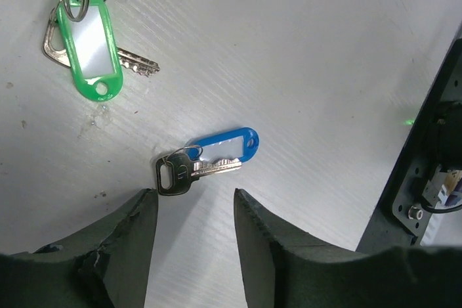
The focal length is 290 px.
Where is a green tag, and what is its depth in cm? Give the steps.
Position in the image: (87, 35)
Endpoints: (83, 18), (104, 100)
Size in pixels = √((104 - 83)² + (100 - 18)²) = 85 px
True size ≈ 3.5 cm
Distance from the camera = focal length · true size / size in pixels = 290 · 3.5 / 85 = 11.9 cm
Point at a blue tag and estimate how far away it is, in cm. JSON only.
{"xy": [230, 144], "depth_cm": 17.0}
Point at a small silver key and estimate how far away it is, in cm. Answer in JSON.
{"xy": [188, 170], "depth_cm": 16.5}
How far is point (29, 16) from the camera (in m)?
0.118
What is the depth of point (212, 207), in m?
0.171
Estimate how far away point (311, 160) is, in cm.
20.6
